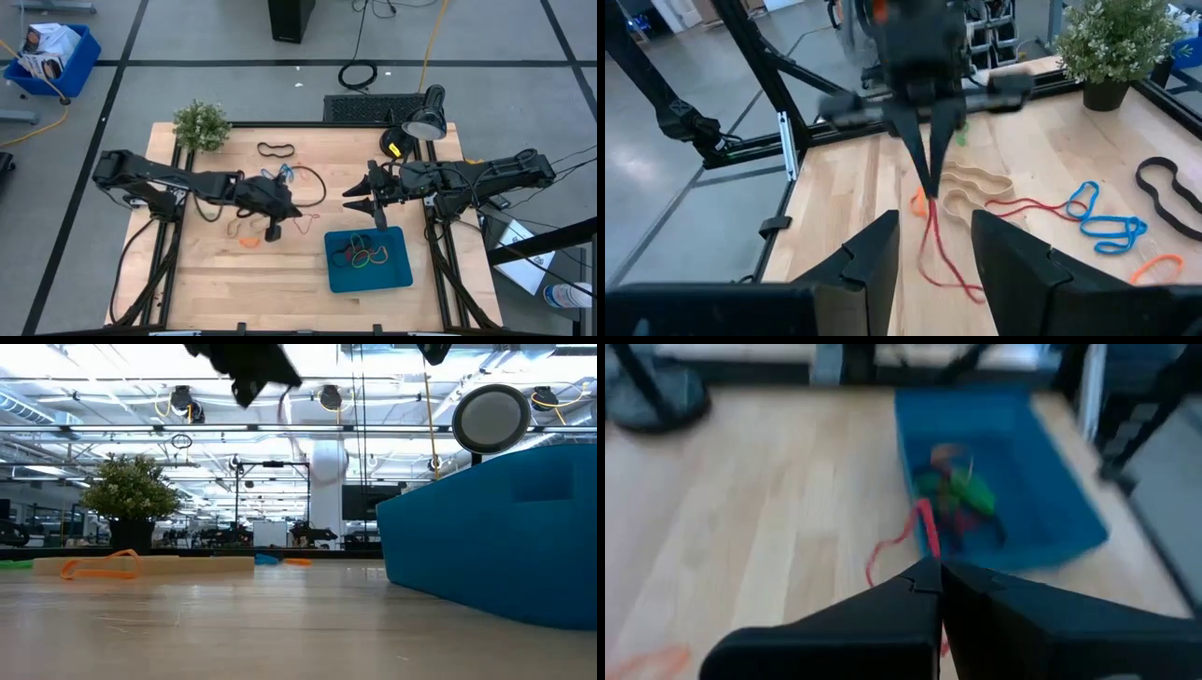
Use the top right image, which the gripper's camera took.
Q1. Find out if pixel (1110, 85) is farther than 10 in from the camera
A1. Yes

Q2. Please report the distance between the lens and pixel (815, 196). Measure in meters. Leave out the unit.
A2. 0.594

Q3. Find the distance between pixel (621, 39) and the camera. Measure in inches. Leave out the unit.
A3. 22.3

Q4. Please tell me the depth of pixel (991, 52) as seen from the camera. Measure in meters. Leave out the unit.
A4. 2.149

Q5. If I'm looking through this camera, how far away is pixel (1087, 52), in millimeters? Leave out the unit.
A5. 482

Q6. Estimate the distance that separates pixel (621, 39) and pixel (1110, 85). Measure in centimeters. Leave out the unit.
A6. 90.6

